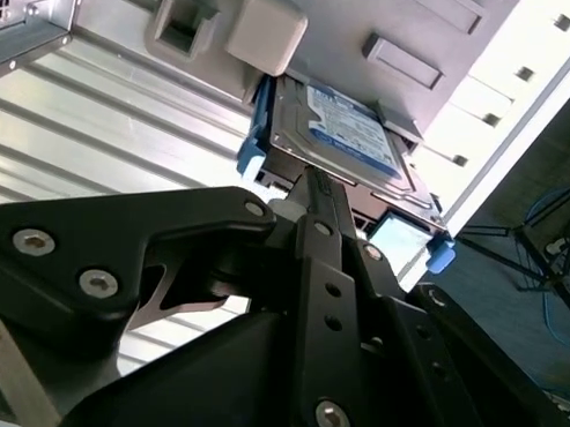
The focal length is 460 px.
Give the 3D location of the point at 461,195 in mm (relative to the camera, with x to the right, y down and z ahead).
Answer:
(155, -16, 399)

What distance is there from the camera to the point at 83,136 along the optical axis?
372 millimetres

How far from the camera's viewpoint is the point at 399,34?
1.048 feet

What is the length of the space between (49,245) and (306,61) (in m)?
0.28

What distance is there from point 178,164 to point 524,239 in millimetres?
1107

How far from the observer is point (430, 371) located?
0.08 metres

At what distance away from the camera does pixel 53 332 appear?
0.07m

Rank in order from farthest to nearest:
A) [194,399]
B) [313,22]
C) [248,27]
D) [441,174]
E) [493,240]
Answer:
[493,240]
[441,174]
[313,22]
[248,27]
[194,399]

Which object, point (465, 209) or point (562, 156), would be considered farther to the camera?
point (562, 156)

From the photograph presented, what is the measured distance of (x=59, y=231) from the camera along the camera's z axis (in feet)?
0.26

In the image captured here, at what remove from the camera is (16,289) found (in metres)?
0.07

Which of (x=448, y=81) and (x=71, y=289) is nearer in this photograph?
(x=71, y=289)

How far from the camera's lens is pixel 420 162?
1.251 feet

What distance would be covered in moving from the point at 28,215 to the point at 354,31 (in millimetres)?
288

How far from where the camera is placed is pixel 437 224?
22.9cm

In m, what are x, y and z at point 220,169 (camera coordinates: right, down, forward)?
(-0.054, -0.037, 0.386)

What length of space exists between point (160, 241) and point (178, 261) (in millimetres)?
10

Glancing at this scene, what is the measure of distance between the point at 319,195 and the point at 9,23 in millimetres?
236

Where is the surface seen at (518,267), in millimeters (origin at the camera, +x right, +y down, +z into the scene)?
(569, 131, 1105)

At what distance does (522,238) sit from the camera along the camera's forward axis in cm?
122.6

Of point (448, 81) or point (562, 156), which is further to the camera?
point (562, 156)

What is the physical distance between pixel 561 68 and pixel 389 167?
0.19 meters

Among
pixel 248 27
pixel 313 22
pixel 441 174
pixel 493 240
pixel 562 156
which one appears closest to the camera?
pixel 248 27
